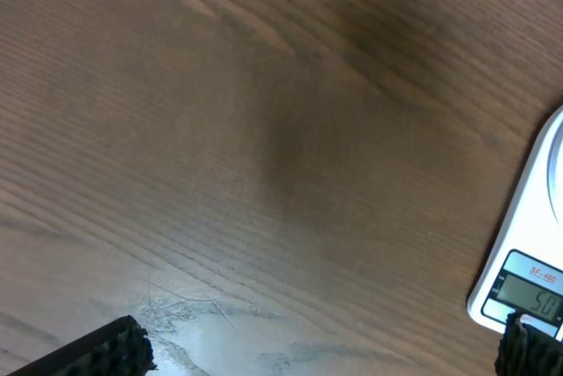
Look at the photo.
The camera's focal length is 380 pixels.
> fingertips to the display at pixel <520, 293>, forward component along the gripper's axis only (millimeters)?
156 mm
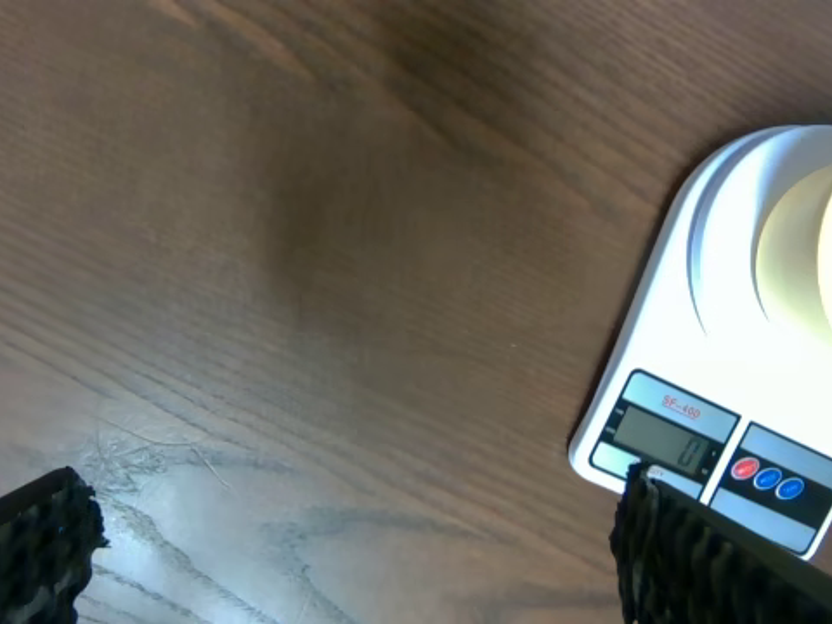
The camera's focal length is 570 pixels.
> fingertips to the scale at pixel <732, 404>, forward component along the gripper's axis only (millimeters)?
168 mm
